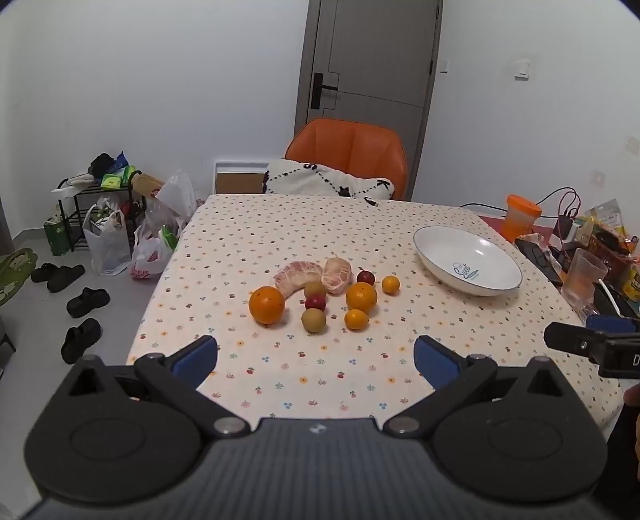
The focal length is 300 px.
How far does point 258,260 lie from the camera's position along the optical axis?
445 millimetres

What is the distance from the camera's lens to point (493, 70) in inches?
42.10

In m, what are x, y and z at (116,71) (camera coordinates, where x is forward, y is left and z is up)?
(1.253, 1.278, 1.240)

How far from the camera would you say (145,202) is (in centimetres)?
169.8

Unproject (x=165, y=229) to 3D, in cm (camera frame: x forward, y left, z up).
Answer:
(154.3, 87.3, 21.3)

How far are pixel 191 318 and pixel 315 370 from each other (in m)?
0.157

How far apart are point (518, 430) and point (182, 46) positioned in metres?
2.034

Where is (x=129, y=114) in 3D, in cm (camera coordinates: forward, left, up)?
(143.6, 120.0, 97.6)

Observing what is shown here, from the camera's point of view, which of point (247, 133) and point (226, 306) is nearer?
point (226, 306)

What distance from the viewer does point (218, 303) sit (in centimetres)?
35.3

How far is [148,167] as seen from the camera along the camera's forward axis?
1.652 m

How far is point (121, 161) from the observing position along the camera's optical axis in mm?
1509

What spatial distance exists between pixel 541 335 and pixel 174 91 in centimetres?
201.4

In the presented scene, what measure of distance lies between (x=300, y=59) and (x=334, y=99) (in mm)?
342

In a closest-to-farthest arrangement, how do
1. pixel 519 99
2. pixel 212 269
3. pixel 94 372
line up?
1. pixel 94 372
2. pixel 212 269
3. pixel 519 99

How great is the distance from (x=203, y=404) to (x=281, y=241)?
1.463 feet

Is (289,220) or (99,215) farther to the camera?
(99,215)

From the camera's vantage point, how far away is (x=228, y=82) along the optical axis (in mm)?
1487

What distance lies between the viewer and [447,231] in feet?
1.766

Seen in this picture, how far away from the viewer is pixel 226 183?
1.728 metres

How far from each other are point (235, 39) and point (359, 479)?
1967 millimetres

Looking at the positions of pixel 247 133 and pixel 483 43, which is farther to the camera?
pixel 247 133

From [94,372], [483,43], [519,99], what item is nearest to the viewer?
[94,372]
